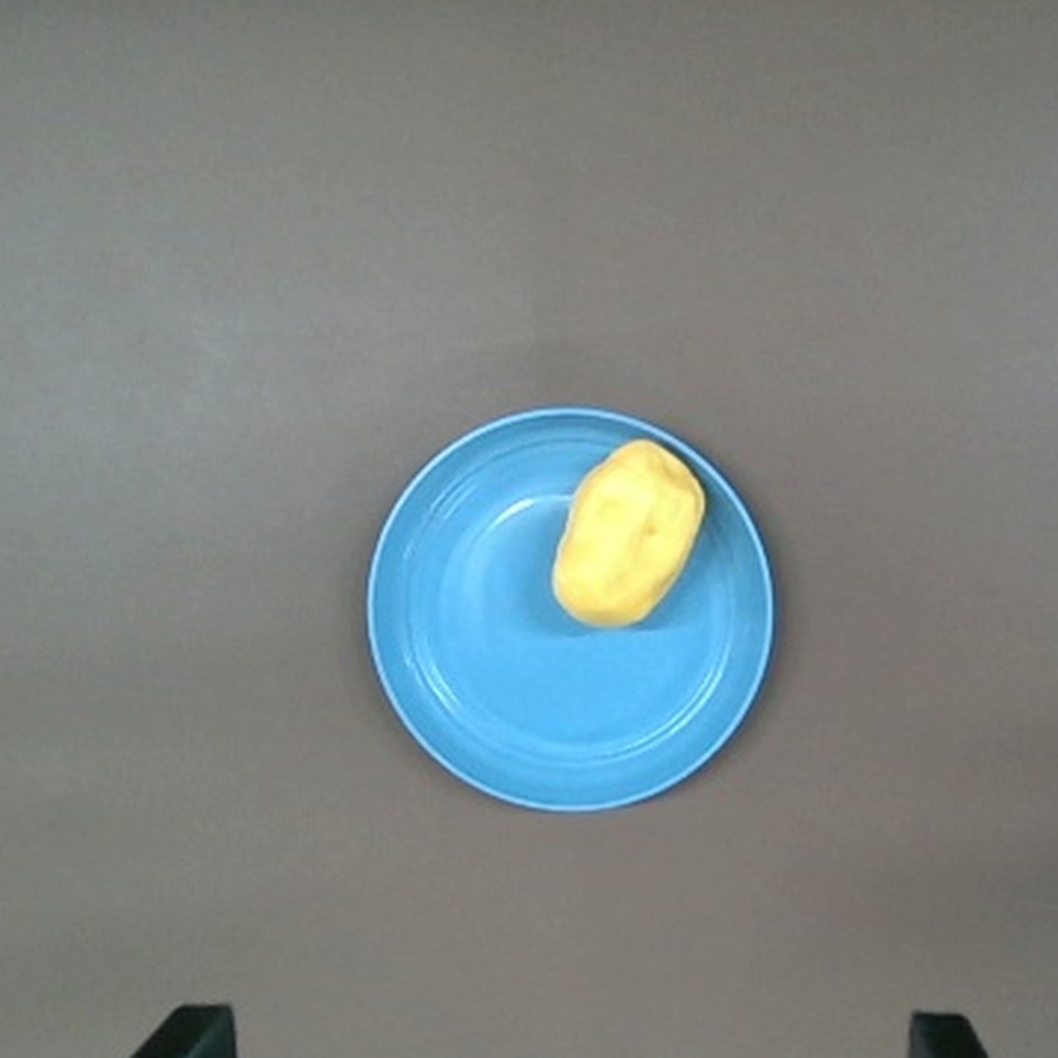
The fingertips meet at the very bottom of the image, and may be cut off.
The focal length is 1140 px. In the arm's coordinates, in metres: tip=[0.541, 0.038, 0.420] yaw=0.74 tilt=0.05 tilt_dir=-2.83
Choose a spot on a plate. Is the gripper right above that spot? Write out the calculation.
Plate: pixel (502, 696)
Where the gripper would land: (666, 663)
Error right in the picture ~ -0.084 m
Error up in the picture ~ -0.017 m
Picture right, in the arm's axes = (cos(yaw), sin(yaw)) = (cos(0.74), sin(0.74)) = (0.738, 0.674)
Picture up, in the arm's axes = (-sin(yaw), cos(yaw)) = (-0.674, 0.738)
Move = error right * picture right + error up * picture up = -0.084 * (0.738, 0.674) + (-0.017) * (-0.674, 0.738) = (-0.051, -0.069) m
Target = tip + move = (0.541, 0.038) + (-0.051, -0.069) = (0.490, -0.031) m
Distance to move = sqrt((-0.051)**2 + (-0.069)**2) = 0.086 m
Lined up (within 0.02 m)? 0.086 >= 0.02, so no
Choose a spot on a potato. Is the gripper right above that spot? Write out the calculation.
Potato: pixel (626, 534)
Where the gripper would land: (666, 663)
Error right in the picture ~ -0.017 m
Error up in the picture ~ 0.066 m
Picture right, in the arm's axes = (cos(yaw), sin(yaw)) = (cos(0.74), sin(0.74)) = (0.738, 0.674)
Picture up, in the arm's axes = (-sin(yaw), cos(yaw)) = (-0.674, 0.738)
Move = error right * picture right + error up * picture up = -0.017 * (0.738, 0.674) + 0.066 * (-0.674, 0.738) = (-0.057, 0.037) m
Target = tip + move = (0.541, 0.038) + (-0.057, 0.037) = (0.484, 0.075) m
Distance to move = sqrt((-0.057)**2 + 0.037**2) = 0.068 m
Lined up (within 0.02 m)? 0.068 >= 0.02, so no
